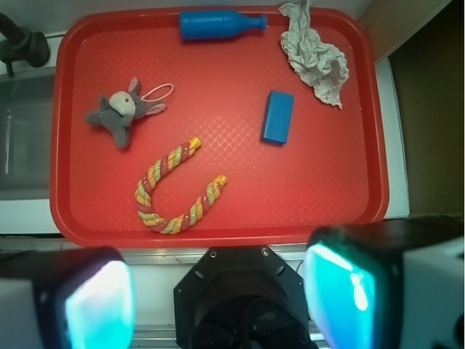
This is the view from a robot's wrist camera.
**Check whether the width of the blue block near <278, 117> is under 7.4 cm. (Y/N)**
Y

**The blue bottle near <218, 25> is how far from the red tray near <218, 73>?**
5.5 cm or so.

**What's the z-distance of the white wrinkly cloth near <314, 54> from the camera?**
Estimated at 28.7 cm.

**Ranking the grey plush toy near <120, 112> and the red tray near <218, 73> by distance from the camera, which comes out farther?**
I think the red tray.

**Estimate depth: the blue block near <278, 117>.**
27.9 cm or so.

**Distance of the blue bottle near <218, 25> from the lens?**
Approximately 28.2 cm.

